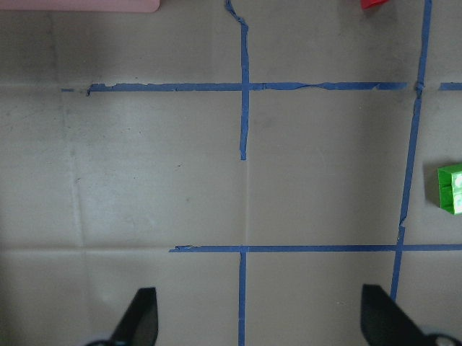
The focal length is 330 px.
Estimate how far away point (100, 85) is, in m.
0.45
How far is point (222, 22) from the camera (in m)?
0.44
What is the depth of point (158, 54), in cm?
44.4
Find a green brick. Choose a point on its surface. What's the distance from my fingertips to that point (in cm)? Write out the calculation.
Where the fingertips would meet: at (257, 296), depth ≈ 16.0 cm
Green brick: at (450, 189), depth ≈ 46.2 cm
Ahead = object depth - fingertip depth = 46.2 - 16.0 = 30.2 cm
Right of the fingertips ≈ 28.9 cm
Down from the fingertips ≈ -3.4 cm
Total distance = √(ahead² + right² + down²) = √(30.2² + 28.9² + (-3.4)²) = 41.9 cm
